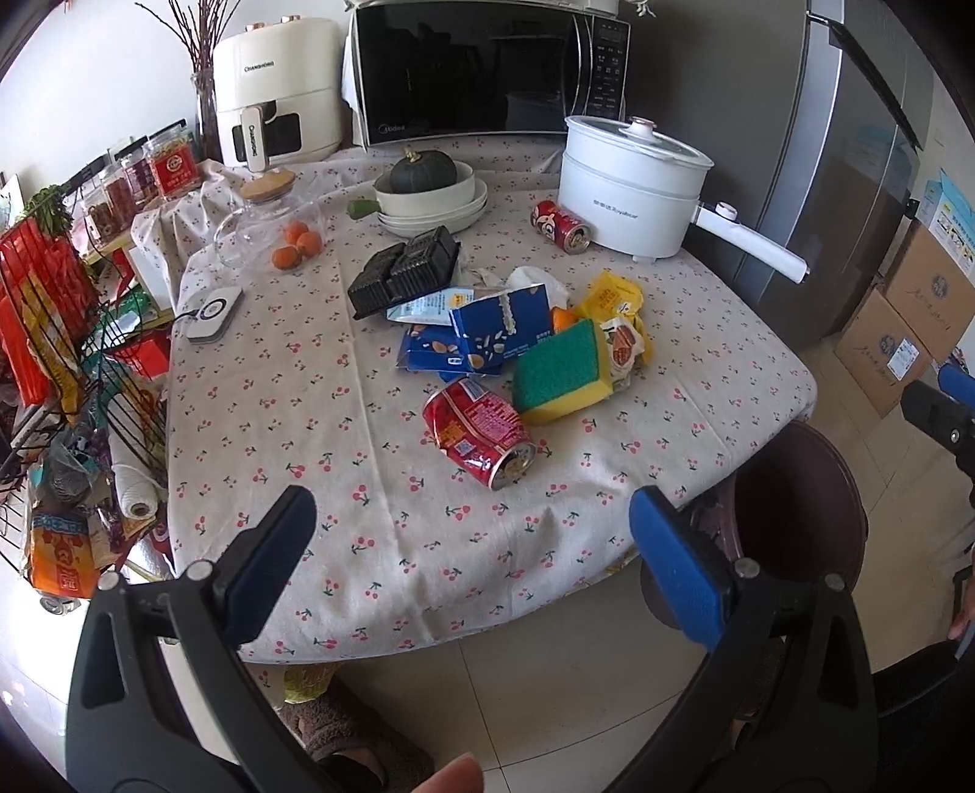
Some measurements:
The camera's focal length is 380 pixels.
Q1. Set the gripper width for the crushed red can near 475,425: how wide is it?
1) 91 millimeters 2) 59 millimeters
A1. 1

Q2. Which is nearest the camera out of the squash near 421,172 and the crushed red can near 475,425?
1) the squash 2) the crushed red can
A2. 2

